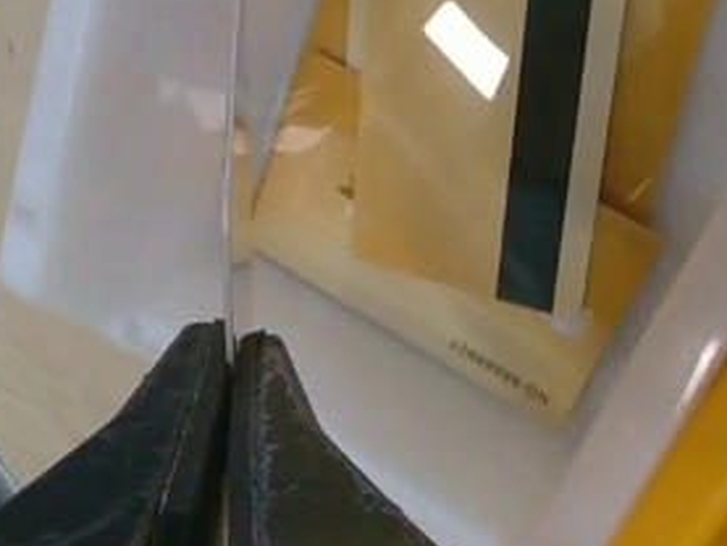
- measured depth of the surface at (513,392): 26.4 cm
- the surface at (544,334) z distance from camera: 25.4 cm
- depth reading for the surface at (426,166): 24.9 cm
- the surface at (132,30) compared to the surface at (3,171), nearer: the surface at (132,30)
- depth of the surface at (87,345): 32.8 cm
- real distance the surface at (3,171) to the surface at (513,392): 15.9 cm
